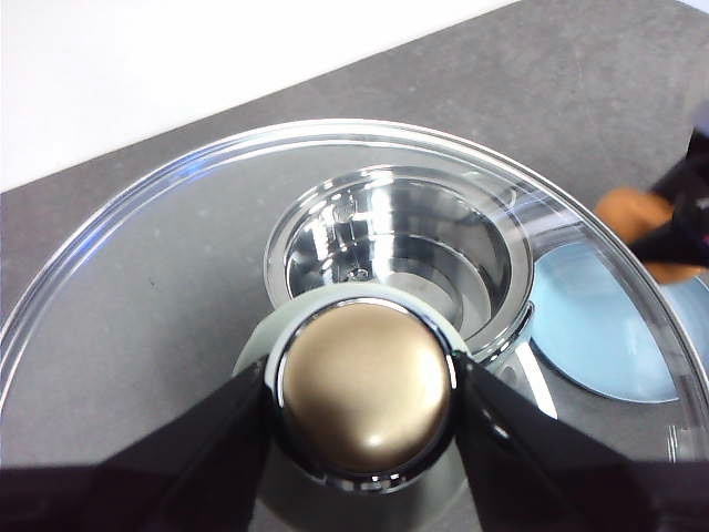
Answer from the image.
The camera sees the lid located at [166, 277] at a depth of 24.7 in.
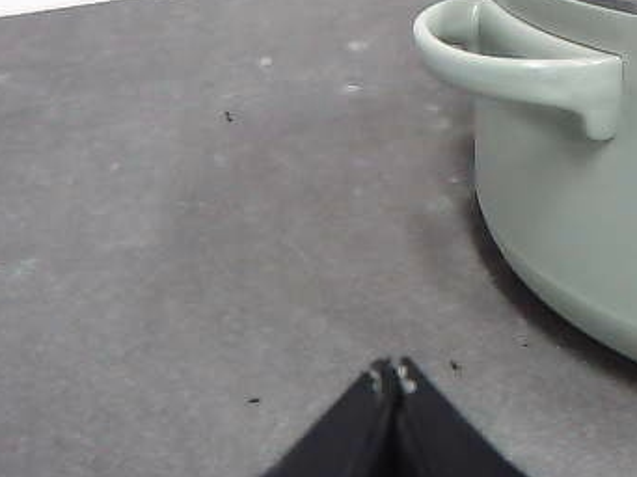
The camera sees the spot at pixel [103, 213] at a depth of 17.1 in.
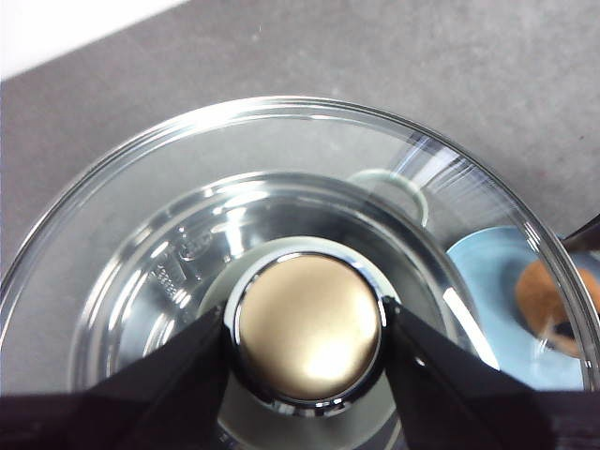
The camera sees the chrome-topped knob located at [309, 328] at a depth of 4.2 in.
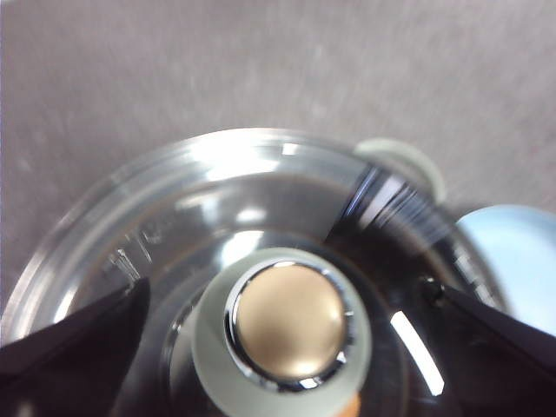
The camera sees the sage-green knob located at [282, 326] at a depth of 5.5 in.
